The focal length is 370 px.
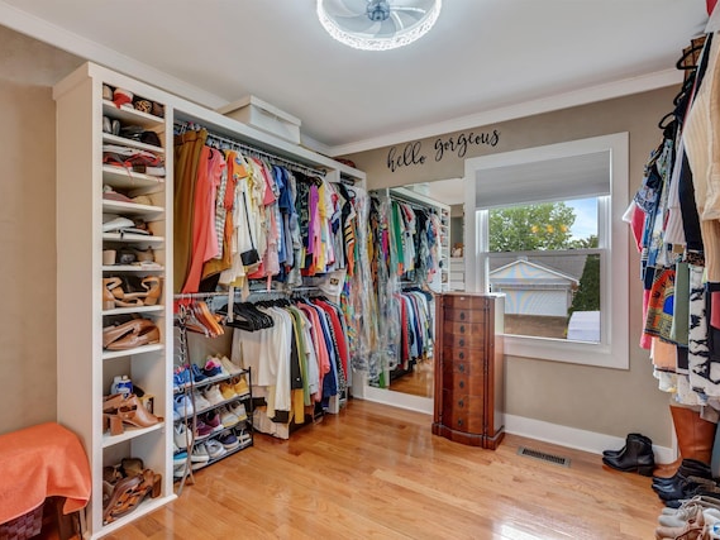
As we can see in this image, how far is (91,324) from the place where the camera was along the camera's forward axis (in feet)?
5.53

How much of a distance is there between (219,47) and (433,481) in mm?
2711

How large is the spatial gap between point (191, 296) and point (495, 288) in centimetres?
220

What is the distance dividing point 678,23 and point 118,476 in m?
3.60

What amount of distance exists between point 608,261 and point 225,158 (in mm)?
2560

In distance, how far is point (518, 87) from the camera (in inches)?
98.5

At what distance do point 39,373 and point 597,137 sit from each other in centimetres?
352

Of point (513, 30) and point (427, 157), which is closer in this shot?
point (513, 30)

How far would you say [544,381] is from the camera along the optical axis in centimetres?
270

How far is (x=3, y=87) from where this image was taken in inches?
68.9

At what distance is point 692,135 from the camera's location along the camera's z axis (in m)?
0.97

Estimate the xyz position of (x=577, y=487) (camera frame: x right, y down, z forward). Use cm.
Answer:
(122, 122, 210)

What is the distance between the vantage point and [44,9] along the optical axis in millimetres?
1746

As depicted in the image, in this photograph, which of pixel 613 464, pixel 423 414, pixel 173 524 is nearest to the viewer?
pixel 173 524

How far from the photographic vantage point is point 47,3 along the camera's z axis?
1703 millimetres

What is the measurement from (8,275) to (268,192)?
1.35m

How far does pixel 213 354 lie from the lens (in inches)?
104

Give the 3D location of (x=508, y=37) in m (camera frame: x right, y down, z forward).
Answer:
(0.78, -1.22, 1.97)

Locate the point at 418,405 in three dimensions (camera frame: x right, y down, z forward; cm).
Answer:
(50, 116, 322)

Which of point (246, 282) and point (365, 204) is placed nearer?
point (246, 282)

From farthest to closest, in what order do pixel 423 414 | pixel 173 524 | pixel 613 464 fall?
pixel 423 414 > pixel 613 464 > pixel 173 524

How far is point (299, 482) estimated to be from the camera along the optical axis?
213cm

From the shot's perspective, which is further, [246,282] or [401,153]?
[401,153]
